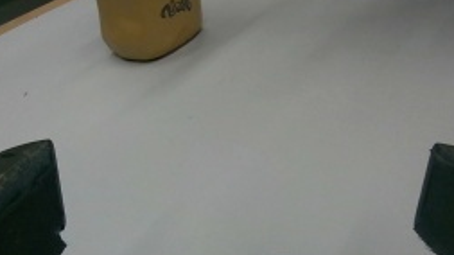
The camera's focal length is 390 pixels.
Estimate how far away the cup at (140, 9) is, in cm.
29.7
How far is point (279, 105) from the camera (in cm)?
23.8
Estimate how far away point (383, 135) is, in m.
0.205
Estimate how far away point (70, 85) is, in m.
0.301
